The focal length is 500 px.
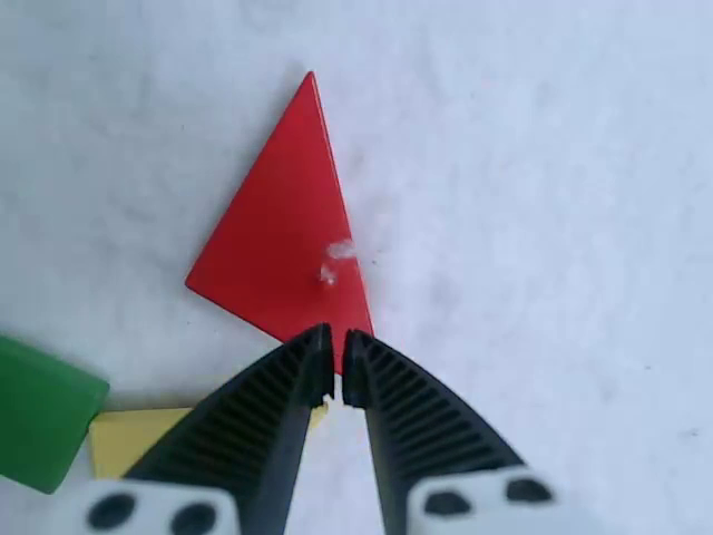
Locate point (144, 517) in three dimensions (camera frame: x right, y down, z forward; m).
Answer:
(-0.031, 0.035, 0.070)

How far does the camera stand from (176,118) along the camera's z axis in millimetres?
137

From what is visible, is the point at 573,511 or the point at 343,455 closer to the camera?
the point at 573,511

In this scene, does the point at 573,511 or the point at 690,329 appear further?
the point at 690,329

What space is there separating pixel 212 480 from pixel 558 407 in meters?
0.111

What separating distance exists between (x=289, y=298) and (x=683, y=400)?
125mm

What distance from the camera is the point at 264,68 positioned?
136 mm

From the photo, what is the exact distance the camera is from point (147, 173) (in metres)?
0.138

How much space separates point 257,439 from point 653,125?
0.438ft

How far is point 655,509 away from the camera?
0.160 metres

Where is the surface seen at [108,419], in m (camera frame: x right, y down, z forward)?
(-0.073, 0.042, 0.141)

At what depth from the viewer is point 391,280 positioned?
0.478 feet

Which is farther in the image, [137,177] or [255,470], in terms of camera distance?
[137,177]

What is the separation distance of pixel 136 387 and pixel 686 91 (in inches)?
7.03

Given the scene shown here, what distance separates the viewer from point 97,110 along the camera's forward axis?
13.6 cm

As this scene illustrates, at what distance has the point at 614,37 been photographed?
13.8cm

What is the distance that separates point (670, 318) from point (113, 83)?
6.77 inches

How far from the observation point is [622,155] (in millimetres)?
143

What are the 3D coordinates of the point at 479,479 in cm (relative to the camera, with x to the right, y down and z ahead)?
(1.7, 3.3, 7.8)

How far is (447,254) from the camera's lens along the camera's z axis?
14.5 centimetres

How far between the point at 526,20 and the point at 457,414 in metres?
0.106
